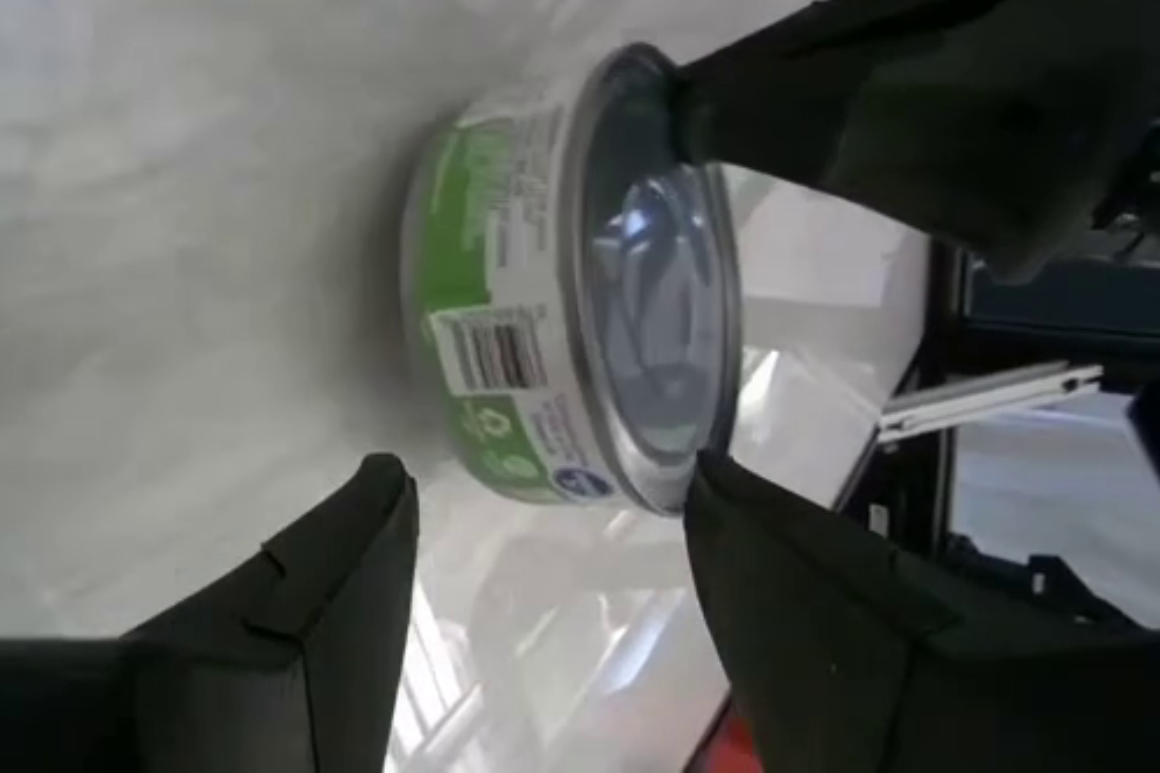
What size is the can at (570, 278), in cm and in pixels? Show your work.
Actual size: about 6.9 cm
Opposite edges: (570, 91), (570, 501)
Apparent size = 501 - 91 = 410 px
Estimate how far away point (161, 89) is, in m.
0.102
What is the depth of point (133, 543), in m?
0.108
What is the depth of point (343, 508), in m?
0.085
